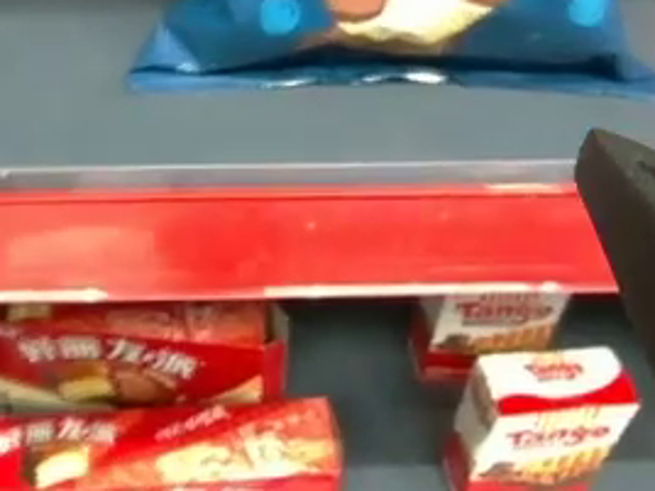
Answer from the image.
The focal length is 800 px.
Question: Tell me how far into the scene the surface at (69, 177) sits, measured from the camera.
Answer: The surface at (69, 177) sits about 27.3 centimetres away.

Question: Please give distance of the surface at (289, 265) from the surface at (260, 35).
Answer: Approximately 8.4 centimetres.

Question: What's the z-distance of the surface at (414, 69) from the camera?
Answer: I'd say 31.2 centimetres.

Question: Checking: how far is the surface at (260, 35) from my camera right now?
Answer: Its depth is about 28.6 centimetres.

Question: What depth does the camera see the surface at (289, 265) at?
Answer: 28.3 centimetres, roughly.

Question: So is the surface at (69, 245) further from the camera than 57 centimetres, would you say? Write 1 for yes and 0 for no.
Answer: 0

